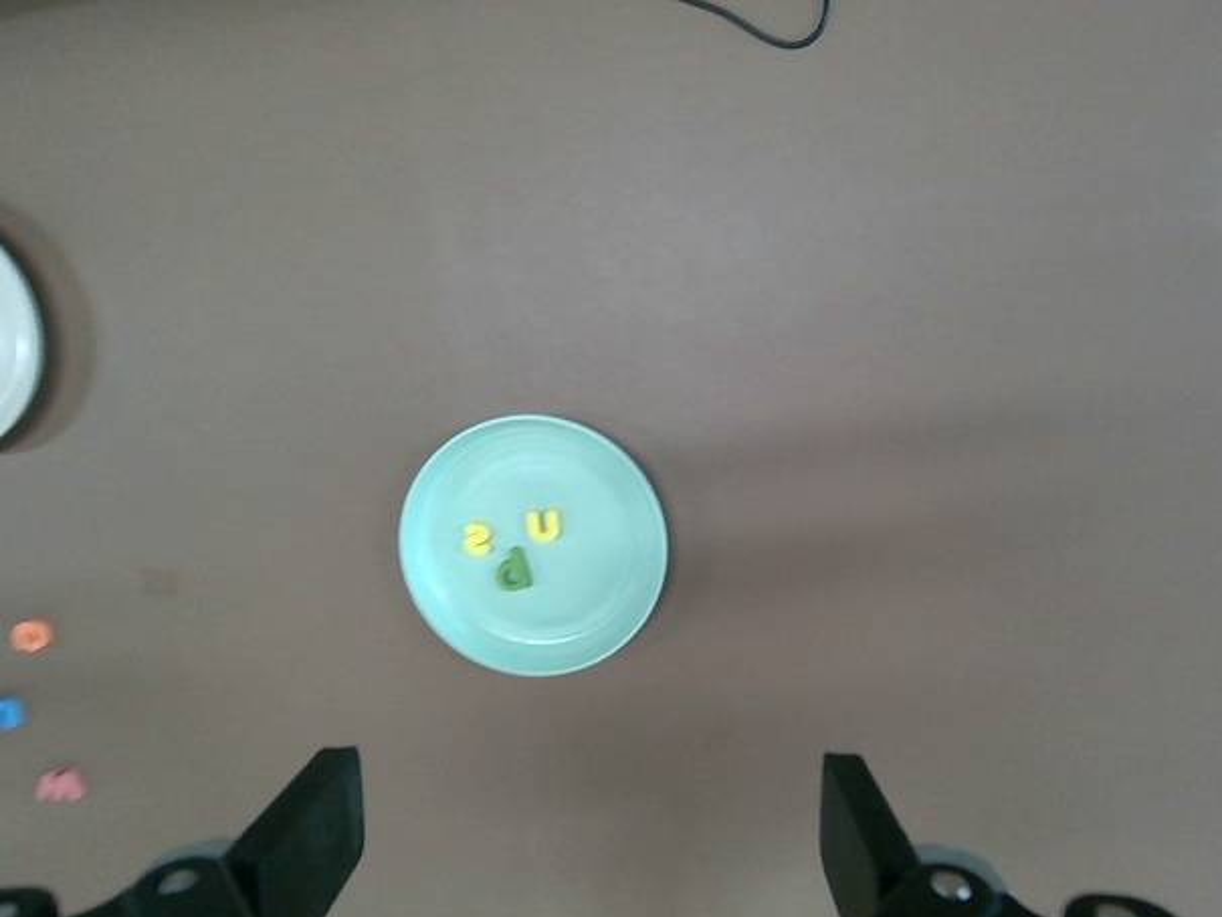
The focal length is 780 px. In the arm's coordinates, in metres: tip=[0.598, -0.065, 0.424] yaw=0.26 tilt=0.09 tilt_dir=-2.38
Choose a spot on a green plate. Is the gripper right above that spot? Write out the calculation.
Green plate: pixel (586, 606)
Where the gripper would land: (674, 477)
Gap right in the picture ≈ -0.068 m
Gap up in the picture ≈ -0.099 m
Picture right, in the arm's axes = (cos(yaw), sin(yaw)) = (cos(0.26), sin(0.26)) = (0.966, 0.257)
Picture up, in the arm's axes = (-sin(yaw), cos(yaw)) = (-0.257, 0.966)
Move = gap right · picture right + gap up · picture up = -0.068 · (0.966, 0.257) + (-0.099) · (-0.257, 0.966) = (-0.040, -0.113) m
Goal = tip + move = (0.598, -0.065) + (-0.040, -0.113) = (0.558, -0.178) m
Distance to move = √((-0.040)² + (-0.113)²) = 0.120 m
Lined up (within 0.02 m)? 0.120 ≥ 0.02, so no
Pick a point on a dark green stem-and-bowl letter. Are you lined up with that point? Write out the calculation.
Dark green stem-and-bowl letter: pixel (518, 572)
Where the gripper would land: (674, 477)
Gap right in the picture ≈ -0.119 m
Gap up in the picture ≈ -0.072 m
Picture right, in the arm's axes = (cos(yaw), sin(yaw)) = (cos(0.26), sin(0.26)) = (0.966, 0.257)
Picture up, in the arm's axes = (-sin(yaw), cos(yaw)) = (-0.257, 0.966)
Move = gap right · picture right + gap up · picture up = -0.119 · (0.966, 0.257) + (-0.072) · (-0.257, 0.966) = (-0.096, -0.100) m
Goal = tip + move = (0.598, -0.065) + (-0.096, -0.100) = (0.502, -0.165) m
Distance to move = √((-0.096)² + (-0.100)²) = 0.139 m
Lined up (within 0.02 m)? 0.139 ≥ 0.02, so no
